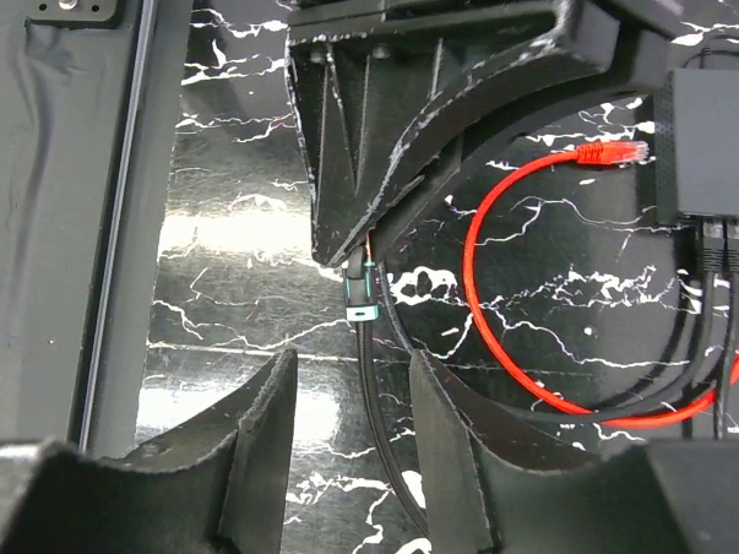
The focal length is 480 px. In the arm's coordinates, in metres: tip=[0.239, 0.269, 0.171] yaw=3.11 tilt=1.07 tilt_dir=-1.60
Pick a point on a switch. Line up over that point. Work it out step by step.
Switch: at (702, 134)
Where the gripper would land: (358, 379)
Gap right in the picture ~ 0.221 m
Gap up in the picture ~ 0.151 m
Picture right, in the arm's axes = (cos(yaw), sin(yaw)) = (cos(3.11), sin(3.11)) = (-1.000, 0.032)
Picture up, in the arm's axes = (-sin(yaw), cos(yaw)) = (-0.032, -1.000)
Move = gap right * picture right + gap up * picture up = 0.221 * (-1.000, 0.032) + 0.151 * (-0.032, -1.000) = (-0.226, -0.144) m
Target = tip + move = (0.239, 0.269) + (-0.226, -0.144) = (0.013, 0.125) m
Distance to move = sqrt((-0.226)**2 + (-0.144)**2) = 0.268 m
Lined up before moving (within 0.02 m)? 0.268 >= 0.02, so no
